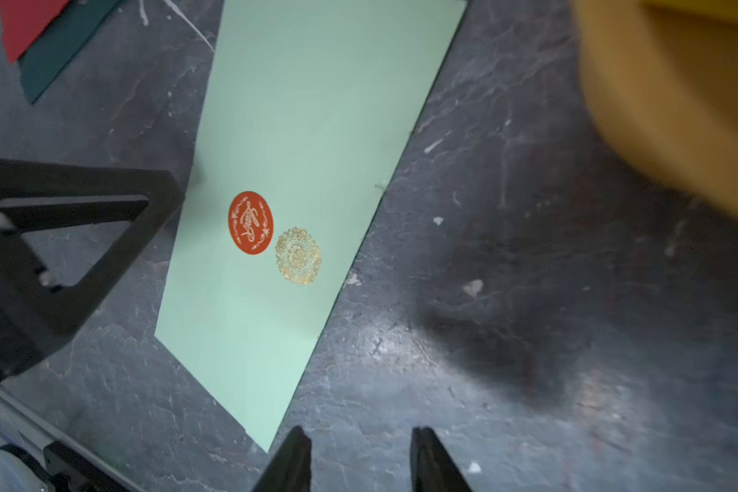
Aligning with the gold seal located at x=299, y=258. Lateral correction? Vertical correction?
left by 33 millimetres, up by 22 millimetres

side-to-side offset of the red seal located at x=249, y=218 from fingertips
left by 61 millimetres

Based on the wrist camera, what up or down move of the end effector aligns it with the pale green envelope located at x=330, y=55?
up by 101 millimetres

how far ahead of the gripper tips is the pale green envelope located at x=330, y=55 along its axis
87 millimetres

